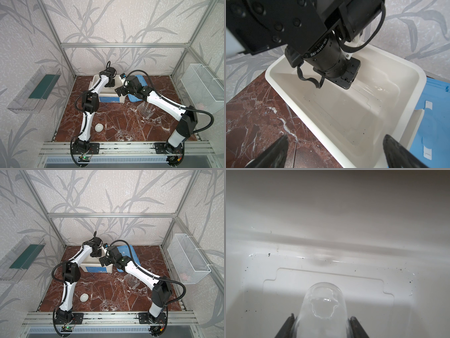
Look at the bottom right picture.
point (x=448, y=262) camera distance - 0.20 m
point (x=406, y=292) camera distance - 0.19 m
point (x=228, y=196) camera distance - 0.15 m
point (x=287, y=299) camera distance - 0.17 m
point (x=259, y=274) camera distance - 0.16 m
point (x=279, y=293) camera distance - 0.17 m
